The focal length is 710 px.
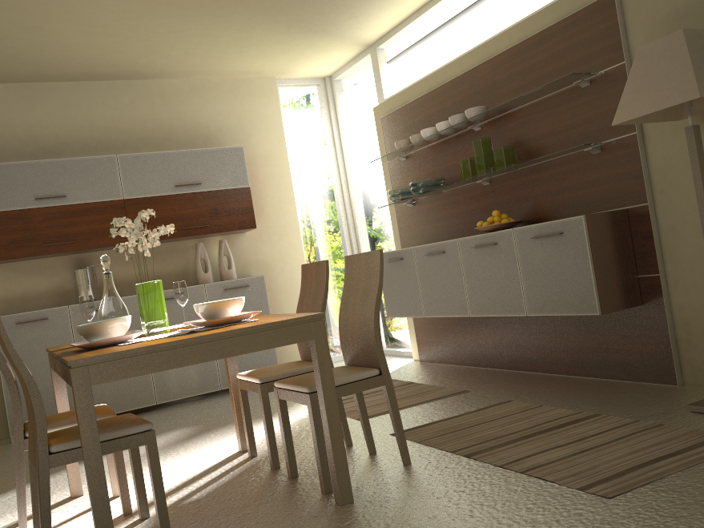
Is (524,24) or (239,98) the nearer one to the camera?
(524,24)

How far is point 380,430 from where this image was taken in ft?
13.4

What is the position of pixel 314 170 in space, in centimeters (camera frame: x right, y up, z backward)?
(-40, 99, -747)

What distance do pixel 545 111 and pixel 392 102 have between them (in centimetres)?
200

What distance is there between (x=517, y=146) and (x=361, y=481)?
107 inches

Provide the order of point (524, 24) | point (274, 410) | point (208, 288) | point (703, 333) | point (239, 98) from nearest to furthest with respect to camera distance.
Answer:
1. point (703, 333)
2. point (524, 24)
3. point (274, 410)
4. point (208, 288)
5. point (239, 98)

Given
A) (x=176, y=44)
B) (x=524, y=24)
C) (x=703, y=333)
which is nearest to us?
(x=703, y=333)

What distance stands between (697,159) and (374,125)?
154 inches

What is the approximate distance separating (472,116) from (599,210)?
1157 mm

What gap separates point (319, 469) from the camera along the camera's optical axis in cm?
310

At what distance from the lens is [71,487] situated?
145 inches

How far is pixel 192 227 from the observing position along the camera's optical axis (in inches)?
251

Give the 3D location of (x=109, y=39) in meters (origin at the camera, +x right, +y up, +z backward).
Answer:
(-1.88, 1.74, -5.50)

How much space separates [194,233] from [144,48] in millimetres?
1623

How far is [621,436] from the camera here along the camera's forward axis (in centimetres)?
322

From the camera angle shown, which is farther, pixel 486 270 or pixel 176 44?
pixel 176 44

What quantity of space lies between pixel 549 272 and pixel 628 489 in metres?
1.90

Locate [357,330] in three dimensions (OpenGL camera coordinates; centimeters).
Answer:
(3, -32, -343)

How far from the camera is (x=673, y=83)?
3210mm

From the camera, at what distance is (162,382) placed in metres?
6.17

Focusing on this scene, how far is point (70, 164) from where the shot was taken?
5973mm

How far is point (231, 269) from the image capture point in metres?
6.63

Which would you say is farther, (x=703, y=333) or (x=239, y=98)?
(x=239, y=98)
